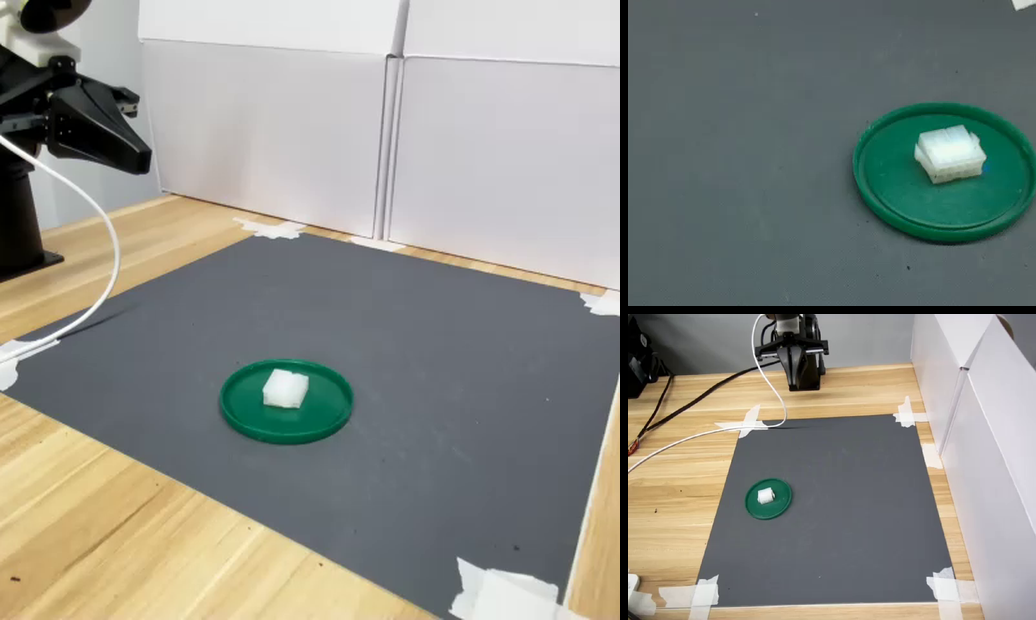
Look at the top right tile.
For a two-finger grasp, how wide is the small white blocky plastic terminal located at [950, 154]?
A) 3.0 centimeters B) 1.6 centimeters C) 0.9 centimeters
A
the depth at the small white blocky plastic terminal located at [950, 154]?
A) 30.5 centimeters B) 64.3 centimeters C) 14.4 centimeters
A
